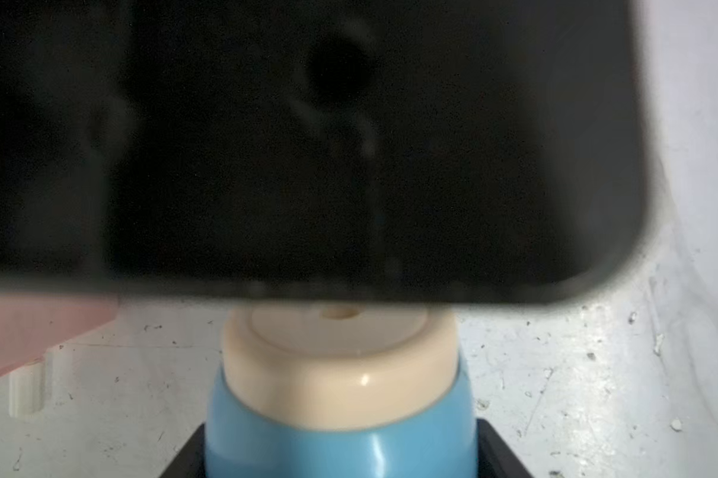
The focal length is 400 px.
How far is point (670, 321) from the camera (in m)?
0.133
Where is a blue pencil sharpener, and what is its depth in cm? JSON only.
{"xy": [341, 475], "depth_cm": 6.1}
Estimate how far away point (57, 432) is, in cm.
16.7
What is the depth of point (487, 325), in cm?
14.1
